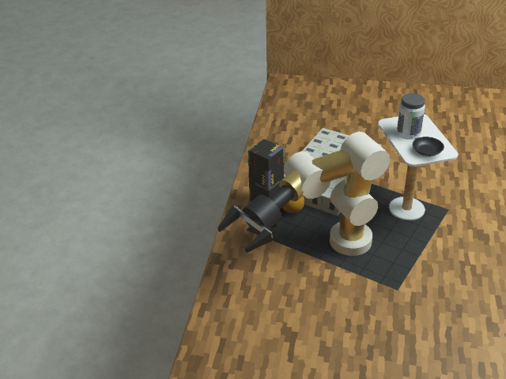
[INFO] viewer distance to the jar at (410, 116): 6 ft
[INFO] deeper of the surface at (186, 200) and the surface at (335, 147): the surface at (186, 200)
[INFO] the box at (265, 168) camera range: 6 ft
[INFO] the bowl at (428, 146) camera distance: 6 ft
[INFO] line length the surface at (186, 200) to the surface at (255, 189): 4 ft
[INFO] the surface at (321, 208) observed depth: 7 ft
